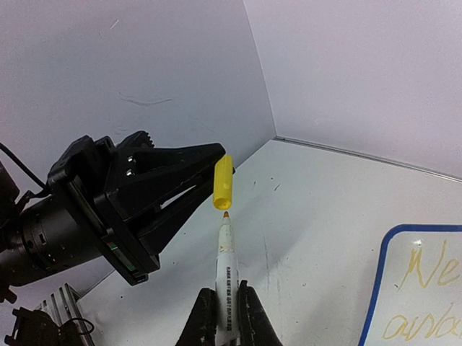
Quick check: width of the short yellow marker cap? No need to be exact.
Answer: Approx. 0.01 metres
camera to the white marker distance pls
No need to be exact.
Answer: Approx. 0.09 metres
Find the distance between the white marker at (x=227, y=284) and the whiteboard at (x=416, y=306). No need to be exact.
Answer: Approx. 0.21 metres
